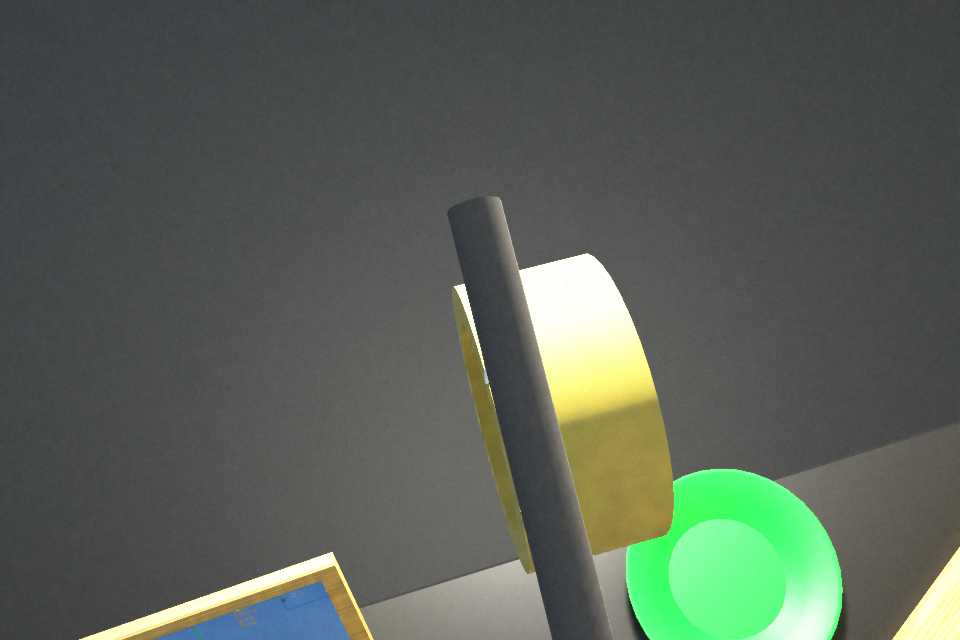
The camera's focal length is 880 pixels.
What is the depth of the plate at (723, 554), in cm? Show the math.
Actual size ≈ 14.0 cm
Edges: (627, 554), (835, 554)
Apparent size = 835 - 627 = 208 px
Depth = focal length × actual size / apparent size = 880 × 14.0 / 208 = 59.2 cm
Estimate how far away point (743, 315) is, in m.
1.349
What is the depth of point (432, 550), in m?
1.216
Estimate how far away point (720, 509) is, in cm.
62.4
